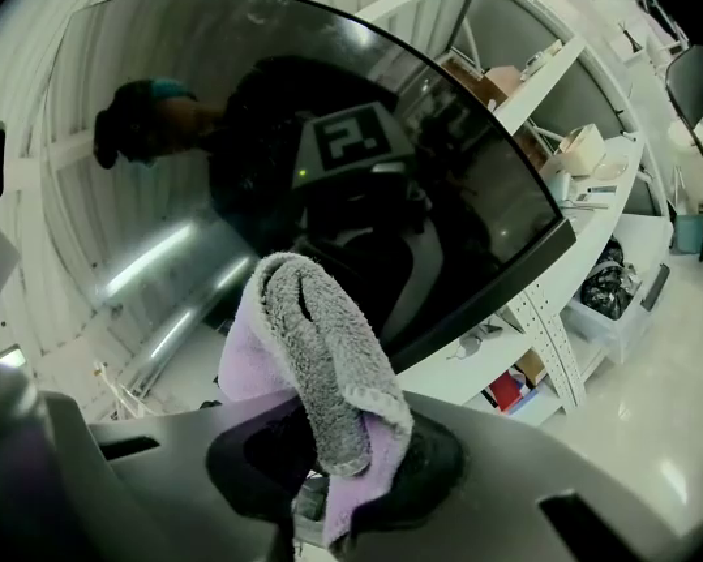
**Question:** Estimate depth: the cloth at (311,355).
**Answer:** 7.4 cm.

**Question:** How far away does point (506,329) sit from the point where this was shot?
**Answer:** 49.5 cm.

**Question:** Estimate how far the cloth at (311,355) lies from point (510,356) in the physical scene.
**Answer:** 61.8 cm.

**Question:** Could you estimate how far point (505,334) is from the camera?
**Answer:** 48.9 cm.

